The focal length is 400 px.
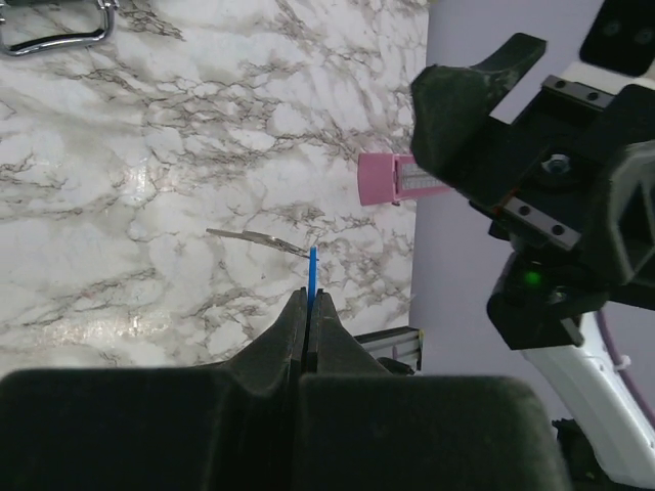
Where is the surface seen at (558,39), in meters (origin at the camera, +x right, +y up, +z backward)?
(0.429, 0.397, -0.745)

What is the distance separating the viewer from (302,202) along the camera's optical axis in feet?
1.98

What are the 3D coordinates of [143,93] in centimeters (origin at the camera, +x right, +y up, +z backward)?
(-19.6, 16.5, -41.8)

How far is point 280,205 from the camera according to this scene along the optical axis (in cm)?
57.2

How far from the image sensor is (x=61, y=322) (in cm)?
37.3

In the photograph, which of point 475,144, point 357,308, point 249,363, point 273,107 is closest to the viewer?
point 249,363

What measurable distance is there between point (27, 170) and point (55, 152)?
0.093 feet

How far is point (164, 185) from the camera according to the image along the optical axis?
0.44 metres

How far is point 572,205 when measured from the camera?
0.22 meters

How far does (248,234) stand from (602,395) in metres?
0.42

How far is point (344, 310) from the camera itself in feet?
2.29

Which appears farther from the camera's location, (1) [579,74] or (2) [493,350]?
(2) [493,350]

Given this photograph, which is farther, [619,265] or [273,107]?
[273,107]

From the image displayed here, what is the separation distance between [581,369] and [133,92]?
49.8 centimetres

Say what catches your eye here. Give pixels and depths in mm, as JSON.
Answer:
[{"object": "metal handle", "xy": [56, 39], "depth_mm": 351}, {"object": "thin silvery key", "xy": [258, 240], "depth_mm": 545}]

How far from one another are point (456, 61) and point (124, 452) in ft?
3.24

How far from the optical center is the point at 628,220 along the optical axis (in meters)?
0.18

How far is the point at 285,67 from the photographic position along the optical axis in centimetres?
56.3
